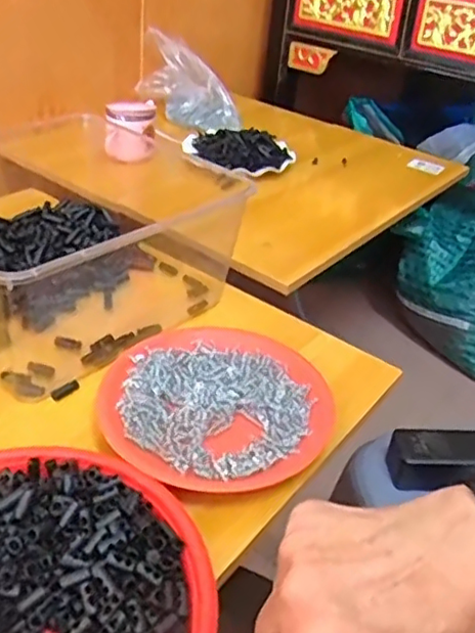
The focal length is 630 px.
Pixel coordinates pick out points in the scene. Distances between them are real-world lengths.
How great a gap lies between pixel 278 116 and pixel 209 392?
3.123 feet

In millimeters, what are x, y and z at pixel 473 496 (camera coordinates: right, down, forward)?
(106, 80, 293)

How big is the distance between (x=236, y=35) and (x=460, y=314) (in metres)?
0.821

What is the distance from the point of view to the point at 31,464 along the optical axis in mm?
477

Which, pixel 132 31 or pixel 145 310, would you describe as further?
pixel 132 31

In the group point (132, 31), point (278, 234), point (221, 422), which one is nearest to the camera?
point (221, 422)

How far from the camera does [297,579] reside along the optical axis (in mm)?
273

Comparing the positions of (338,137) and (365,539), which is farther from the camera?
(338,137)

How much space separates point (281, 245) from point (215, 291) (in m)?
0.859

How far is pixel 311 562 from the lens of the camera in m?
0.277

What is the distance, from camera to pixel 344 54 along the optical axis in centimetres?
136.5

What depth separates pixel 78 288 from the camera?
2.238ft

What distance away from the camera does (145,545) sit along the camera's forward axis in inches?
16.75

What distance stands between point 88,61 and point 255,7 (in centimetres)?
49.1

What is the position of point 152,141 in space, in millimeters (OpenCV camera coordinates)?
(-136, -279, 985)

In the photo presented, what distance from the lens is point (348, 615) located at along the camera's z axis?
0.260m

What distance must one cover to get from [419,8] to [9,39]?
2.524 feet

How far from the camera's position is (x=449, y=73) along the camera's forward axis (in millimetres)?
1227

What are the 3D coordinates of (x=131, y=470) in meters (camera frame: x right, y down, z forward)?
(-0.077, 0.111, 0.476)

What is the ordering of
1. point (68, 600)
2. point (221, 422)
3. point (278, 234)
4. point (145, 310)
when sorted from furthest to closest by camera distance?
point (278, 234) > point (145, 310) > point (221, 422) > point (68, 600)

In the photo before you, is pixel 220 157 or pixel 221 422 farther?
pixel 220 157

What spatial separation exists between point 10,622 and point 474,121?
1441 mm

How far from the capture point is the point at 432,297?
1.437m
